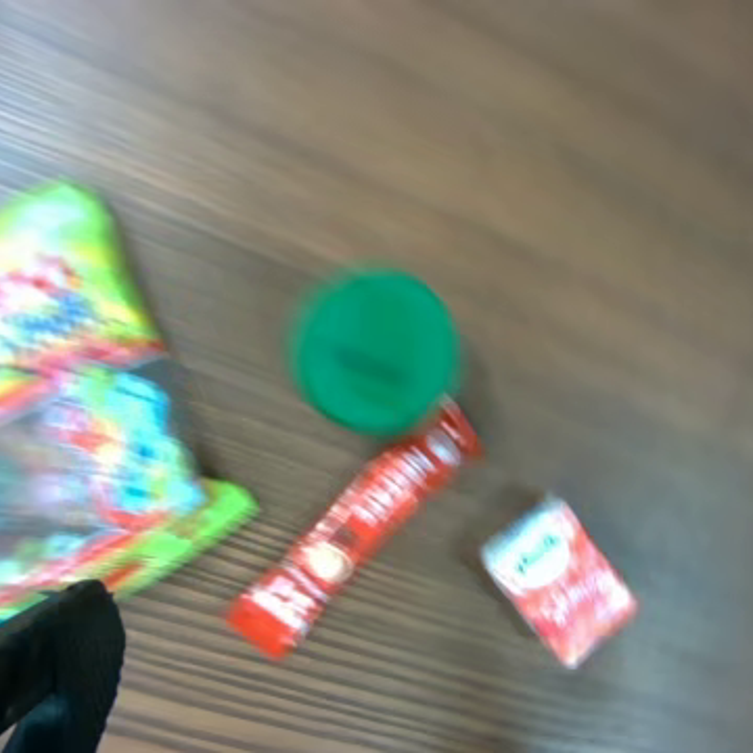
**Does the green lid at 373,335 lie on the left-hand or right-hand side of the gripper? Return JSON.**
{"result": "left"}

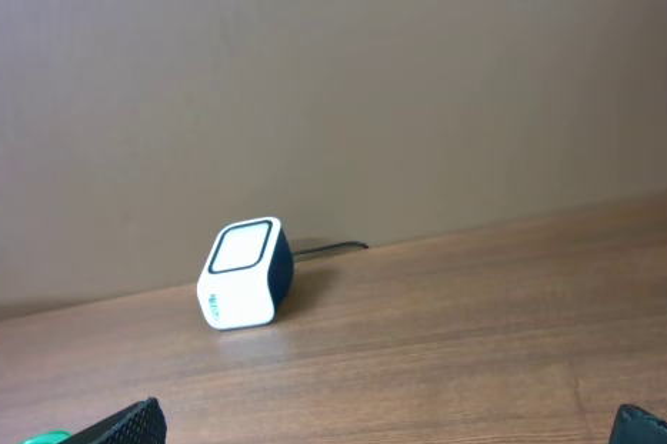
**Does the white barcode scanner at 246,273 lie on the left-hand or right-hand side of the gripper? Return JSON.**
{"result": "left"}

